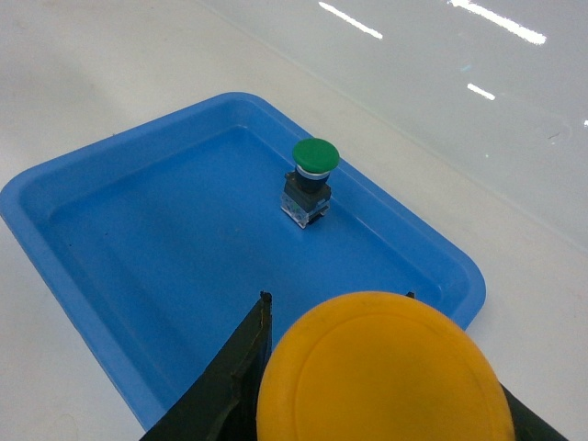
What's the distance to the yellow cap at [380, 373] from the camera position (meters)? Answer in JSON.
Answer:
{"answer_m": 0.062}
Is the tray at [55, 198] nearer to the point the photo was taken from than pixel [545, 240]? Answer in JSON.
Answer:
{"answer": true}
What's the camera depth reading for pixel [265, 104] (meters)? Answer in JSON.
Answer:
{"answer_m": 0.402}
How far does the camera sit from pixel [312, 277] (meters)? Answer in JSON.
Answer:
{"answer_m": 0.312}
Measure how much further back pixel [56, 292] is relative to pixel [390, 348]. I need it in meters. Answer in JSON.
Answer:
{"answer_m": 0.175}
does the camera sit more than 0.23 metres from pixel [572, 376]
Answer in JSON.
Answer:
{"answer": true}
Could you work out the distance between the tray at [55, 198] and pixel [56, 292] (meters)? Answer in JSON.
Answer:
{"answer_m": 0.108}
